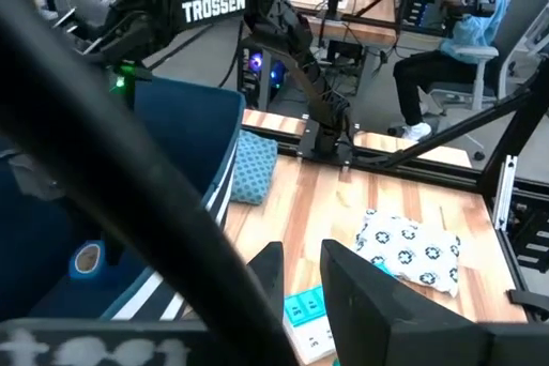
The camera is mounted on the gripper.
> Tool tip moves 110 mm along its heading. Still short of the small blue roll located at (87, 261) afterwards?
yes
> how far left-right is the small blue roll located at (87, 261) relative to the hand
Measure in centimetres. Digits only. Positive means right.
-23.4
